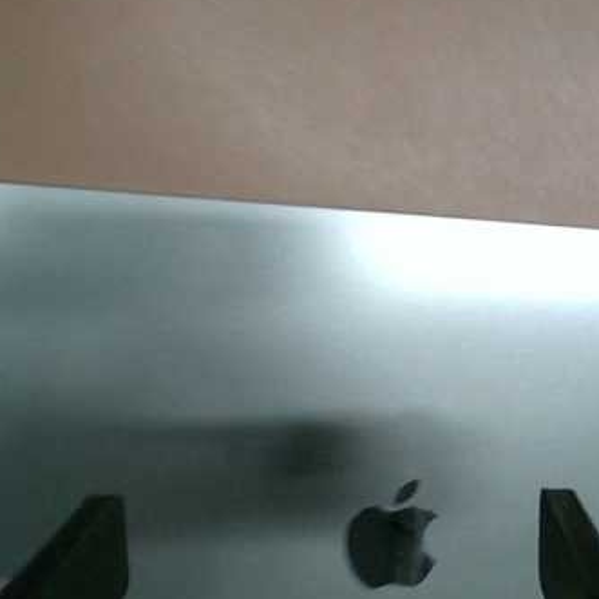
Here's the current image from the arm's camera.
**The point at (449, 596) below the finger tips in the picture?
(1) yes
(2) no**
(1) yes

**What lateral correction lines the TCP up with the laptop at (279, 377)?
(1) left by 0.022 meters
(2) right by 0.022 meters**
(1) left by 0.022 meters

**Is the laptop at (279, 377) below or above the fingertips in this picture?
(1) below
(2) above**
(2) above

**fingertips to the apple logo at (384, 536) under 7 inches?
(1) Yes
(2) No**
(1) Yes

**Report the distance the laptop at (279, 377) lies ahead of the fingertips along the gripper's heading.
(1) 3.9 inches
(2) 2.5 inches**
(2) 2.5 inches

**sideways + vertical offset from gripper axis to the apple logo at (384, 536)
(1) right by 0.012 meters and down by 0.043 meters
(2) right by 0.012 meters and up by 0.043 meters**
(1) right by 0.012 meters and down by 0.043 meters

